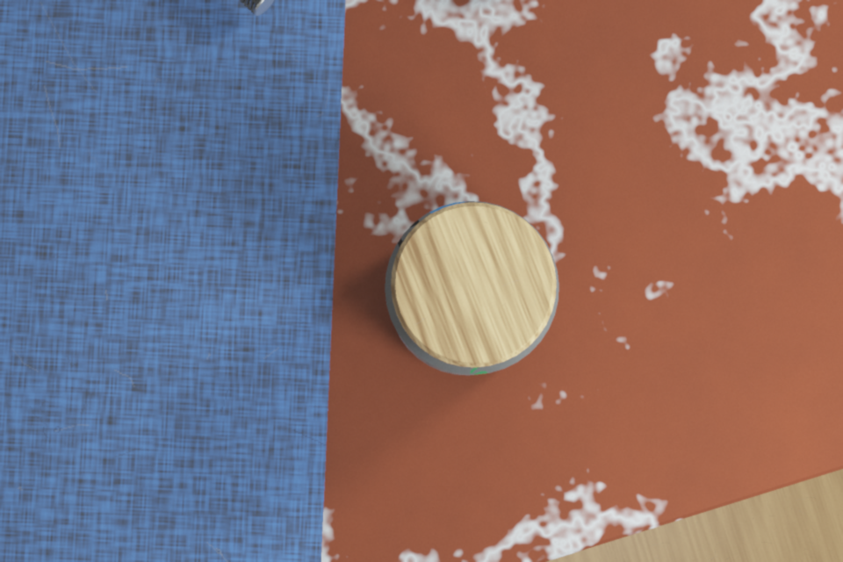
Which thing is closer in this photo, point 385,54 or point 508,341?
point 508,341

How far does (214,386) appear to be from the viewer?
642 mm

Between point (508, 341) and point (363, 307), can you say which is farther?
point (363, 307)

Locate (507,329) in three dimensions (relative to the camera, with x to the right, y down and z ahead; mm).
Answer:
(38, 21, 548)

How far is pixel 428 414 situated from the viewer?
642 mm

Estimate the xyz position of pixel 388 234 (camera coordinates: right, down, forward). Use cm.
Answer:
(-1.7, -2.4, 64.9)

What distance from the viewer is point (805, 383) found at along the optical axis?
64.3 centimetres

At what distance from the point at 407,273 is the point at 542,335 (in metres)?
0.070

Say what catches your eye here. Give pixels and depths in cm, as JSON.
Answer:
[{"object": "jar", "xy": [471, 288], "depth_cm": 54.9}]

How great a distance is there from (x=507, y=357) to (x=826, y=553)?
0.970 meters

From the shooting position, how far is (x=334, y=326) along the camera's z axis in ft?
2.118

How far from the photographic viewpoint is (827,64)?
2.154ft

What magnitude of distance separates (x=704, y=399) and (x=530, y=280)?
14.8 centimetres

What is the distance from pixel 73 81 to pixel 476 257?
0.251 metres

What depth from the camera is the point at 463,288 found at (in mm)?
549

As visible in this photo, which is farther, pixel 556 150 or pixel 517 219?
pixel 556 150

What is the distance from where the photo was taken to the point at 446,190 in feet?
2.136

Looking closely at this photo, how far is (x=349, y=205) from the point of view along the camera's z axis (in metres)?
0.651
